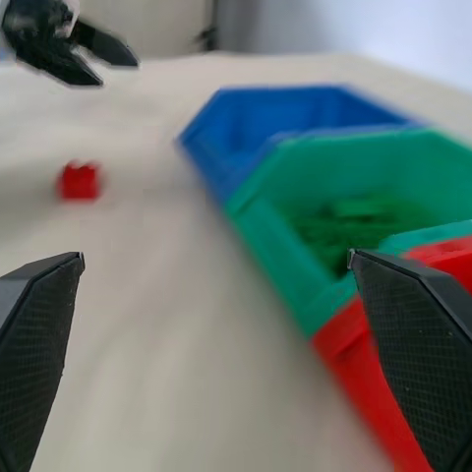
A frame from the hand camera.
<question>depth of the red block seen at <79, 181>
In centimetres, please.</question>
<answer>approximately 31.7 centimetres</answer>
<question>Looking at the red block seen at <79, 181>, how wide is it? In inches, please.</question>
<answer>approximately 1.4 inches</answer>
